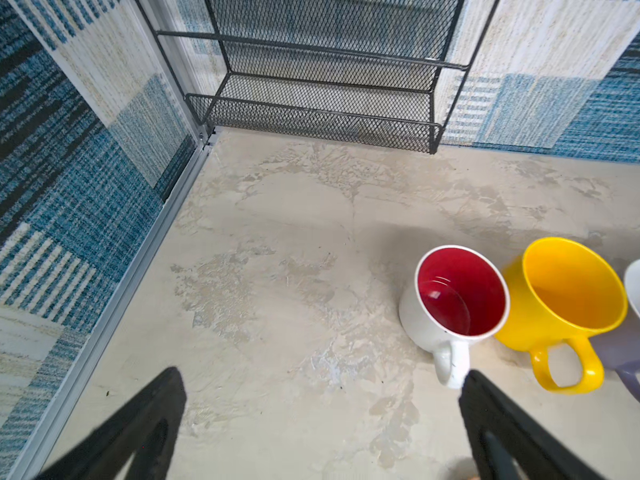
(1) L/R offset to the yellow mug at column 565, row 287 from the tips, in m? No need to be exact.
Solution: 0.24 m right
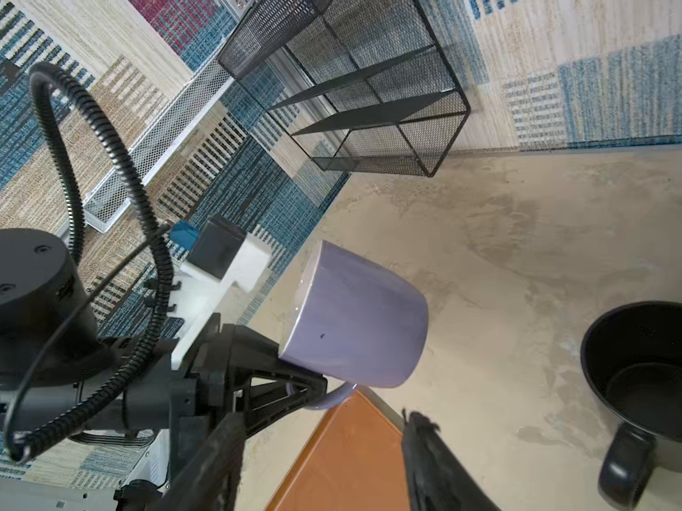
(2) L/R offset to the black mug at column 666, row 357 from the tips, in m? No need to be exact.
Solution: 0.27 m right
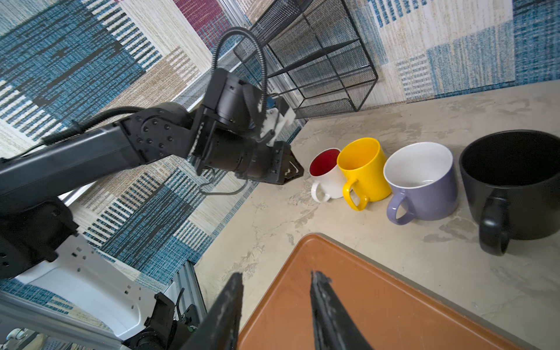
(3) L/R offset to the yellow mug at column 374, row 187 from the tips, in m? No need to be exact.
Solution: 0.18 m right
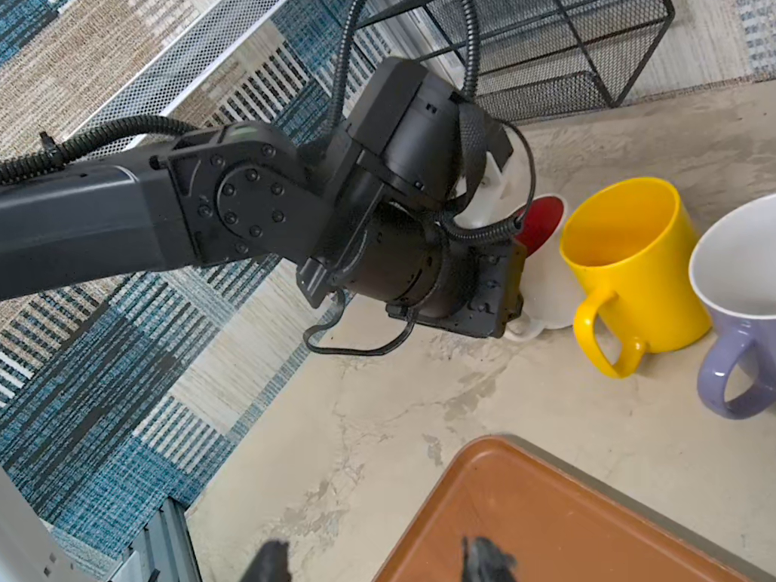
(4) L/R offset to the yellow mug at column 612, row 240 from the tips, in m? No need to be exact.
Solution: 0.18 m right
